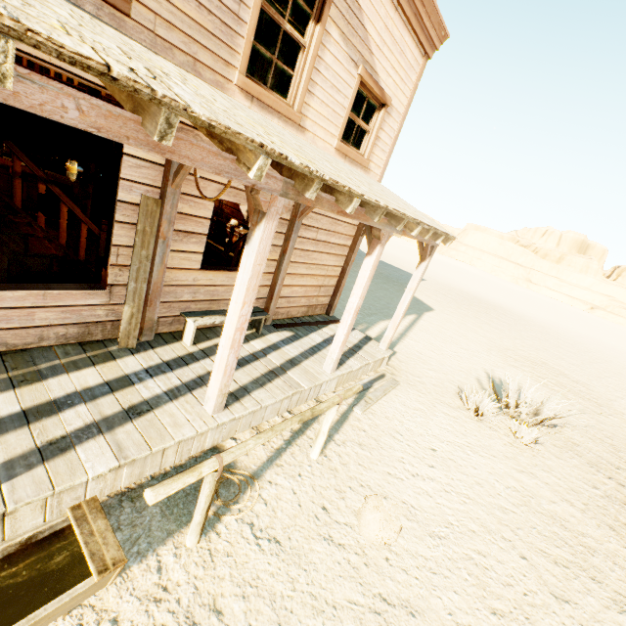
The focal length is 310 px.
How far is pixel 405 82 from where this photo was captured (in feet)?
21.5

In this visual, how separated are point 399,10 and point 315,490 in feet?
25.7

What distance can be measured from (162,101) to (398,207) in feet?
11.2

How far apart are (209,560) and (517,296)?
5477 cm

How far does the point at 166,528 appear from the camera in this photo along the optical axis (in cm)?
286

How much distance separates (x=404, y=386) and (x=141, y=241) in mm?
5870

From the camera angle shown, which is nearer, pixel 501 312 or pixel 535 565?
pixel 535 565

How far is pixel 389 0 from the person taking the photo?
17.3 ft

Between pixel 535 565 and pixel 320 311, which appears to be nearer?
pixel 535 565

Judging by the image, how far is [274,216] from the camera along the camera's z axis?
9.76 ft

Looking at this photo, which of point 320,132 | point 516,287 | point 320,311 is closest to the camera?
point 320,132

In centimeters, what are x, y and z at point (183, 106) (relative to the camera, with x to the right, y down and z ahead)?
(-71, -113, 171)

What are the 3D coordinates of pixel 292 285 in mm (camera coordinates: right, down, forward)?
(-444, -617, 6926)

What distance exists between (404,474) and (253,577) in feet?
8.39

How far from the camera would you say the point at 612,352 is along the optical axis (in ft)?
81.1

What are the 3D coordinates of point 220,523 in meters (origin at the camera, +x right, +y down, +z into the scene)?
(-0.90, 2.06, 3.06)

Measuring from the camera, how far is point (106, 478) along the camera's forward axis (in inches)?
112

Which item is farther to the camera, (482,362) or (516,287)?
(516,287)

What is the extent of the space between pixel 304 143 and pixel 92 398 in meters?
4.33

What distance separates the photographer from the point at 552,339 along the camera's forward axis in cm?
2039

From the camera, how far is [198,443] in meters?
3.63

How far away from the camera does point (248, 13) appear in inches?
150

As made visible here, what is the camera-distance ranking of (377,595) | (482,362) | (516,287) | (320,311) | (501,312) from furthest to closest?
1. (516,287)
2. (501,312)
3. (482,362)
4. (320,311)
5. (377,595)
